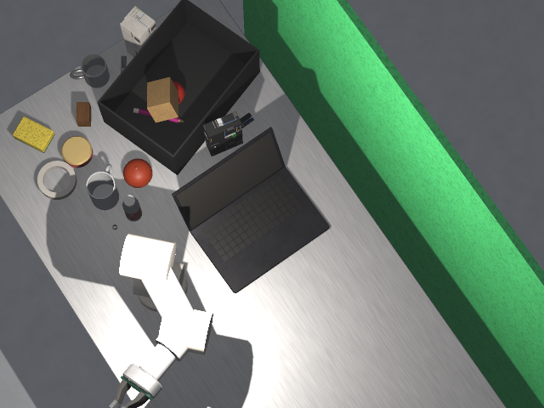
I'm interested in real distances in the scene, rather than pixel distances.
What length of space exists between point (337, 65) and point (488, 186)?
47.40 inches

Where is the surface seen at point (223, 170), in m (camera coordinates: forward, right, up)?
(3.914, -0.128, 0.089)

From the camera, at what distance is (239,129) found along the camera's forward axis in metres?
3.974

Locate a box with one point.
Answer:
[137, 30]

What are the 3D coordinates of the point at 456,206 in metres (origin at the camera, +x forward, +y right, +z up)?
(3.672, 0.460, -0.007)

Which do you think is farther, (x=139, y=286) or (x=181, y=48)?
(x=181, y=48)

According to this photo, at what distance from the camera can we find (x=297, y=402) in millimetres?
3917

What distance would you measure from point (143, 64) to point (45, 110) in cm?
30.9

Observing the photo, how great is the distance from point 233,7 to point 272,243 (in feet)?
4.497

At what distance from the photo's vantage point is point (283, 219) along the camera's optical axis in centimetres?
403.5

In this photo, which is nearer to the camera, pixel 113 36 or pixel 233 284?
pixel 233 284

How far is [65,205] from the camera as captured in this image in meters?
4.058

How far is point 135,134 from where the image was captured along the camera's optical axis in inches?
156.99

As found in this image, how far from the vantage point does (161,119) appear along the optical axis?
4.014 m

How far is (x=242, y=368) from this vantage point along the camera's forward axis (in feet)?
12.929

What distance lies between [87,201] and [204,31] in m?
0.584

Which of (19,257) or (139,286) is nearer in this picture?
(139,286)

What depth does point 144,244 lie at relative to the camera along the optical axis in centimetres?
355.5
